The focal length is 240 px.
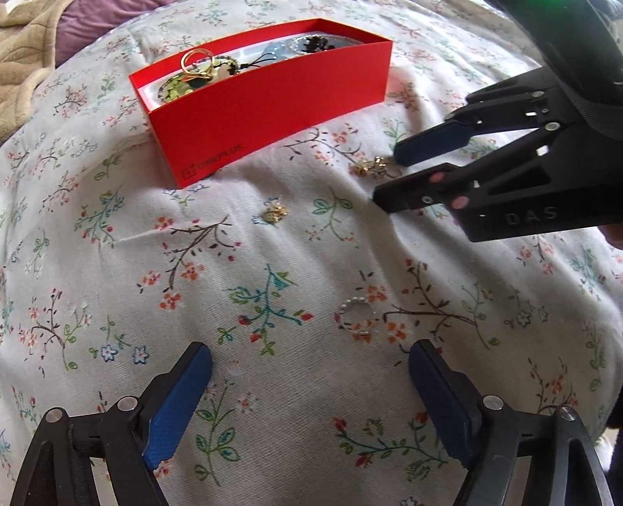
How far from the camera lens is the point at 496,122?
0.126 metres

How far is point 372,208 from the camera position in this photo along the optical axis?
15.3 centimetres

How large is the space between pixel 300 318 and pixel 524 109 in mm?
162

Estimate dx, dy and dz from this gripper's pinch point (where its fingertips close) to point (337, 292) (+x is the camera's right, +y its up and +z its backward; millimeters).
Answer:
(12, 21, 0)

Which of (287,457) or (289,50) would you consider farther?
(289,50)

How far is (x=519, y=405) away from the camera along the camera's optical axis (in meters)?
0.096

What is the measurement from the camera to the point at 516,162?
0.090m

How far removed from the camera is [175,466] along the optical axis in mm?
88

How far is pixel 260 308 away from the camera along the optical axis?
0.125 m

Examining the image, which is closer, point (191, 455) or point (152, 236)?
point (191, 455)

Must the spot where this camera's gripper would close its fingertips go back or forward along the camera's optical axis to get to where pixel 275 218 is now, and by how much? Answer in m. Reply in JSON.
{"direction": "forward", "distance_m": 0.021}

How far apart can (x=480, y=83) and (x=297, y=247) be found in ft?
0.934

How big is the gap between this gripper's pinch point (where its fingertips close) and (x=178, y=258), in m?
0.077

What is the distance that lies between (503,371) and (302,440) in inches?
3.75

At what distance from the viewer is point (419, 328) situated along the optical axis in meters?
0.121

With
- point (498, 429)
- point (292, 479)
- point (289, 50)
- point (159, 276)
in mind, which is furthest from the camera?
point (289, 50)

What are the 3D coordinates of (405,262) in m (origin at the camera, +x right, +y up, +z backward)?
(0.046, 0.000, -0.137)

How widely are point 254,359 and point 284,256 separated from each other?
5.2 cm

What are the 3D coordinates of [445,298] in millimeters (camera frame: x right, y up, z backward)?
(63, -17, -125)

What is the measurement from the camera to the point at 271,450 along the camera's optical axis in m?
0.093

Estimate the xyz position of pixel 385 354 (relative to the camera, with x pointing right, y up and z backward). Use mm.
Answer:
(31, -40, -116)

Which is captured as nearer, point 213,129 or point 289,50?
point 213,129

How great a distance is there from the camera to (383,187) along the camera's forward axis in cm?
14.9

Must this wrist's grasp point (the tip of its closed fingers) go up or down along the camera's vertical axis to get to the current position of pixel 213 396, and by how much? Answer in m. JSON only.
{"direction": "down", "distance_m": 0.021}

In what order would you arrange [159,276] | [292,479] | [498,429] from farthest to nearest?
1. [159,276]
2. [292,479]
3. [498,429]

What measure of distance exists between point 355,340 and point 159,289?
97mm

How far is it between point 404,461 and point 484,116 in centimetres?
18.1
